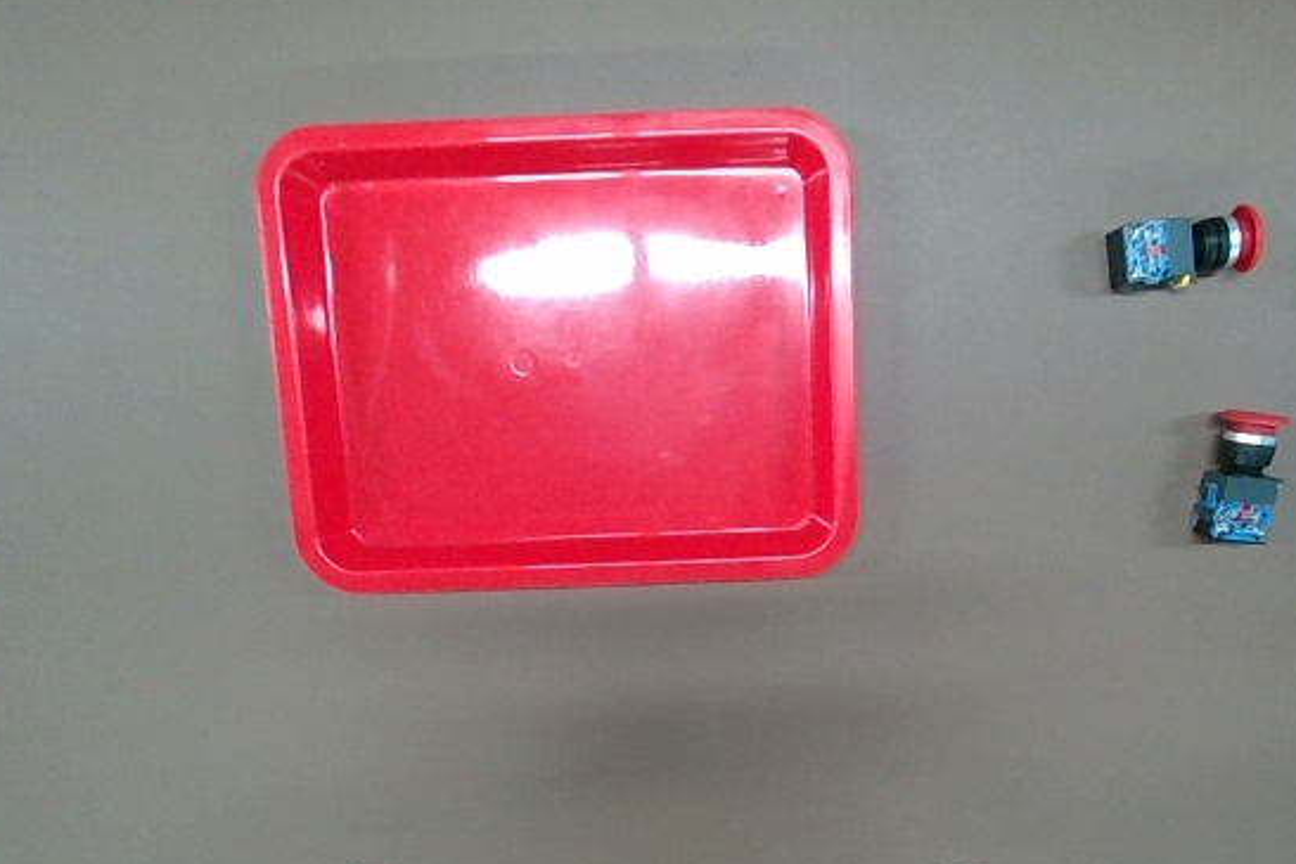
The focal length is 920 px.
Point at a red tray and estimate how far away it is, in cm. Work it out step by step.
Pixel: (560, 131)
Edges: (272, 363), (855, 340)
Size in pixels = √((855 - 272)² + (363 - 340)²) = 583 px
Physical size ≈ 33.3 cm
Depth = focal length · physical size / size in pixels = 920 · 33.3 / 583 = 52.5 cm
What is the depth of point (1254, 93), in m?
0.530
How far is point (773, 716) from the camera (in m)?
0.587
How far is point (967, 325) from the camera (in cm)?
55.0
